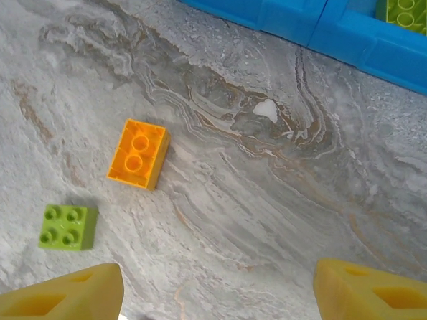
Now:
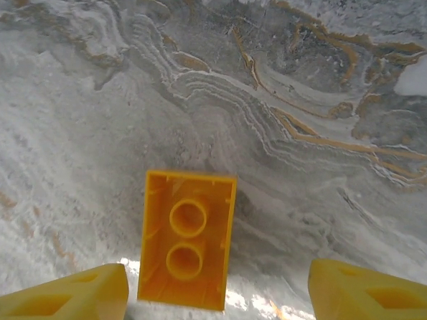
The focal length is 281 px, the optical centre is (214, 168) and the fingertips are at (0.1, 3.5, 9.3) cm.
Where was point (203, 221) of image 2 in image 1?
[146, 145]
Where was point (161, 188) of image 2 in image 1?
[131, 128]
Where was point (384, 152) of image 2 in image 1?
[244, 138]
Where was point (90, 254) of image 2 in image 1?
[85, 168]
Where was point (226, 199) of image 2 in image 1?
[159, 136]
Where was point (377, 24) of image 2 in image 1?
[248, 83]
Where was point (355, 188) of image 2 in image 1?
[228, 153]
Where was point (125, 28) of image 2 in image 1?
[134, 65]
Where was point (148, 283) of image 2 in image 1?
[113, 172]
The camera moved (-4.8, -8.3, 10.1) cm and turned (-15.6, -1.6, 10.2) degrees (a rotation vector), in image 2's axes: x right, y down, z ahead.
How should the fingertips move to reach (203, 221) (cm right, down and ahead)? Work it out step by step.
In image 1: (146, 145)
Lens distortion: small
With the camera's turn undone = (146, 145) rotated by (15.6, 1.6, -10.2) degrees = (141, 78)
Shift in y = 78 - 221 = -143 px
Pixels from centre = 78 - 168 = -90 px
Depth = (focal length · move down - pixels from centre · move ahead) / shift = (281 · (-8.3) - (-90) · 10.1) / (-143) = (-2332.3 - (-909)) / (-143) = -1423.3 / (-143) = 10.0 cm
Right of the camera = (x - centre x) · depth / focal length = (203 - 214) · 10.0 / 281 = -0.4 cm
Down from the camera = (y - centre y) · depth / focal length = (221 - 168) · 10.0 / 281 = 1.9 cm
From the fingertips = (right, down, depth) - fingertips = (-0.4, 1.9, 10.0) - (0.1, 3.5, 9.3) = (-0.5, -1.6, 0.7) cm
If I closed now, would that point be between the fingertips? maybe
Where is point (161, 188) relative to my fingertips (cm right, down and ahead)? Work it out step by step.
In image 1: (131, 128)
Lens distortion: small
With the camera's turn undone = (131, 128) rotated by (15.6, 1.6, -10.2) degrees = (121, 62)
Shift in y = 62 - 188 = -126 px
Pixels from centre = 62 - 168 = -106 px
Depth = (focal length · move down - pixels from centre · move ahead) / shift = (281 · (-8.3) - (-106) · 10.1) / (-126) = (-2332.3 - (-1070.6)) / (-126) = -1261.7 / (-126) = 10.0 cm
Right of the camera = (x - centre x) · depth / focal length = (161 - 214) · 10.0 / 281 = -1.9 cm
Down from the camera = (y - centre y) · depth / focal length = (188 - 168) · 10.0 / 281 = 0.7 cm
From the fingertips = (right, down, depth) - fingertips = (-1.9, 0.7, 10.0) - (0.1, 3.5, 9.3) = (-2.0, -2.8, 0.7) cm
If I closed now, would that point be between the fingertips? no
